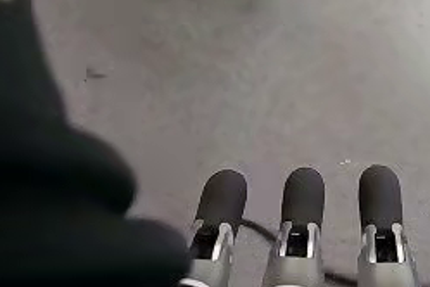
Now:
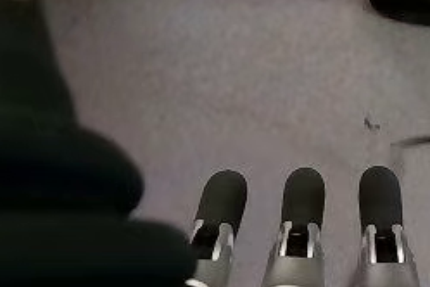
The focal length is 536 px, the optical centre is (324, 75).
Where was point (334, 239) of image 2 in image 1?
hidden
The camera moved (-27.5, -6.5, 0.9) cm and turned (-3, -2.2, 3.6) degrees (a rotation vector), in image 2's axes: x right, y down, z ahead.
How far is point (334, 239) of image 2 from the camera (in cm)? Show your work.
Same point in image 1: hidden, so can't triangulate
Depth ≈ 54.6 cm
